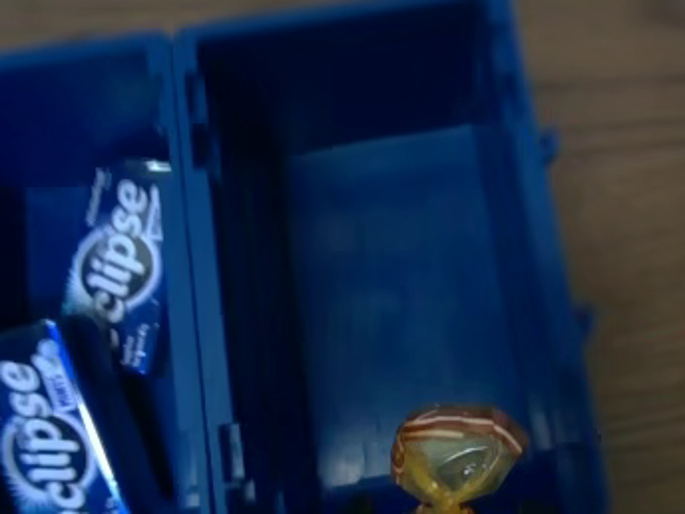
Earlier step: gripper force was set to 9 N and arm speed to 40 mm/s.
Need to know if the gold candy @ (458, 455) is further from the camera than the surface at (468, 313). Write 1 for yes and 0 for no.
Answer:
0
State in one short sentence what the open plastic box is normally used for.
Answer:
It is normally used for storing or carrying small items.
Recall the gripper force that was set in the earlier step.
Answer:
9 N
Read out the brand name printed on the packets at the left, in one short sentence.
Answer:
The packets say Eclipse.
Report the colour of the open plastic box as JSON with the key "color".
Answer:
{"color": "blue"}
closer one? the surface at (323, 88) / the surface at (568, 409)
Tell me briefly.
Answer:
Closer: the surface at (568, 409)
